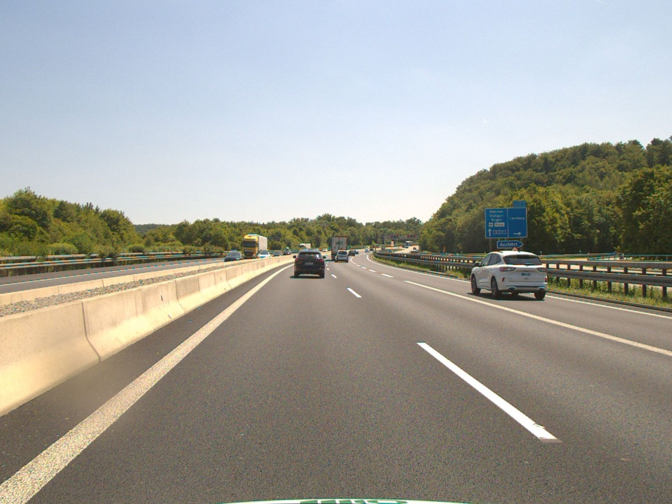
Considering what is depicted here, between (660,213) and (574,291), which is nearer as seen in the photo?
(574,291)

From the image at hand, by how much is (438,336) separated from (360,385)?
5046 mm

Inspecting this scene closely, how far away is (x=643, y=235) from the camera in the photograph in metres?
67.2

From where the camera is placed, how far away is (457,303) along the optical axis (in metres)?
21.4

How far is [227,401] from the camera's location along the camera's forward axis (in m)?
7.03

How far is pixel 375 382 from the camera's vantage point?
8149mm

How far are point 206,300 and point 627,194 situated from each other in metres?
59.5

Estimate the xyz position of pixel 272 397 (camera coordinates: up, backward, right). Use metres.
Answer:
(-1.47, -7.18, -0.67)

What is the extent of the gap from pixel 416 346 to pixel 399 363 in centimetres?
177

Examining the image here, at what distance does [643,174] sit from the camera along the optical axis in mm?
68143

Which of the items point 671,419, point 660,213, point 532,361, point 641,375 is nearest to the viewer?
point 671,419

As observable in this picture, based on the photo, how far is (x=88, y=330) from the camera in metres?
9.17

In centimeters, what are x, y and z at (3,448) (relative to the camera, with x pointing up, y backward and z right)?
(-146, -525, -260)

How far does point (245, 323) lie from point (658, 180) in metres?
64.1

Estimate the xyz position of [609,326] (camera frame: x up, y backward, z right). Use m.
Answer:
(-1.56, -14.99, 5.96)

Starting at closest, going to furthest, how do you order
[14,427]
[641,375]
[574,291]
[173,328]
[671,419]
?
[14,427]
[671,419]
[641,375]
[173,328]
[574,291]

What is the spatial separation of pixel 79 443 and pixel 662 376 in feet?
23.5

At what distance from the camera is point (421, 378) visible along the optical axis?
27.5 ft

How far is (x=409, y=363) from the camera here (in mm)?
9521

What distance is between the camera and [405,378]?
8370mm

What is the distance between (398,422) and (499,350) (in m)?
5.17

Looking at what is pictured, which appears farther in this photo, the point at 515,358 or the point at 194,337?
the point at 194,337

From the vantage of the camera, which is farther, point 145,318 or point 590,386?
point 145,318
